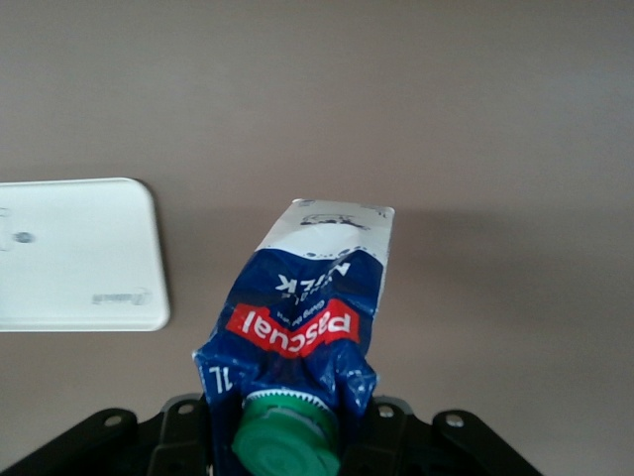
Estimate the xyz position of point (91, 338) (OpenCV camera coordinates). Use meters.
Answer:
(-0.346, 0.150, 0.577)

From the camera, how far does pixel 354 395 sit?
4.59 inches

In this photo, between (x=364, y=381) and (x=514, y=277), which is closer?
(x=364, y=381)

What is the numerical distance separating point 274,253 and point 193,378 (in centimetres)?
48.2

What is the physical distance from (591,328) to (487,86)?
346mm

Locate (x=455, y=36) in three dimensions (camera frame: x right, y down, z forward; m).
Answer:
(0.155, -0.232, 0.435)

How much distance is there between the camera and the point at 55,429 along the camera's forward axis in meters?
0.629

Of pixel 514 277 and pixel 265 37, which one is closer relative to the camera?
pixel 265 37

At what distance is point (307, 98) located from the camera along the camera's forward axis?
46.5cm

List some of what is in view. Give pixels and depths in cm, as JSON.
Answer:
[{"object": "milk", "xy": [302, 317], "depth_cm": 14.2}]

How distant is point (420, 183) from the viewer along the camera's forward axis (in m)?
0.479

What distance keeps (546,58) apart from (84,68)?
1.826 ft

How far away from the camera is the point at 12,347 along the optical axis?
0.594 meters

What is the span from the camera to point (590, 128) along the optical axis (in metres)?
0.446

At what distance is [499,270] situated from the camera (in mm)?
497

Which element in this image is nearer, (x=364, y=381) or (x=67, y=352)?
(x=364, y=381)

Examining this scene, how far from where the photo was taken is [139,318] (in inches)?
21.67

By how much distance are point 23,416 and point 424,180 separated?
0.733 metres
